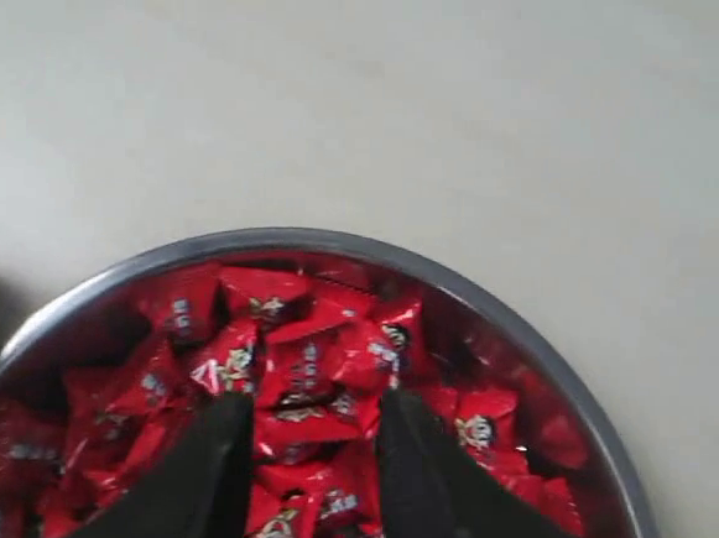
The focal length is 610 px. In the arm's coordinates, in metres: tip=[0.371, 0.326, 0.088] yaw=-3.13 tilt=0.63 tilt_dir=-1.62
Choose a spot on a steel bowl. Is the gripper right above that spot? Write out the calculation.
Steel bowl: pixel (88, 327)
Spot straight below the gripper: (302, 435)
Error right in the image ≈ -0.070 m
Error up in the image ≈ 0.033 m
Image right, in the arm's axes = (cos(yaw), sin(yaw)) = (cos(-3.13), sin(-3.13)) = (-1.000, -0.012)
Image up, in the arm's axes = (-sin(yaw), cos(yaw)) = (0.012, -1.000)
Move = error right · image right + error up · image up = -0.070 · (-1.000, -0.012) + 0.033 · (0.012, -1.000) = (0.070, -0.032) m
Target = tip + move = (0.371, 0.326) + (0.070, -0.032) = (0.441, 0.294) m
Distance to move = √(0.070² + (-0.032)²) = 0.077 m
Lined up (within 0.02 m)? 0.077 ≥ 0.02, so no
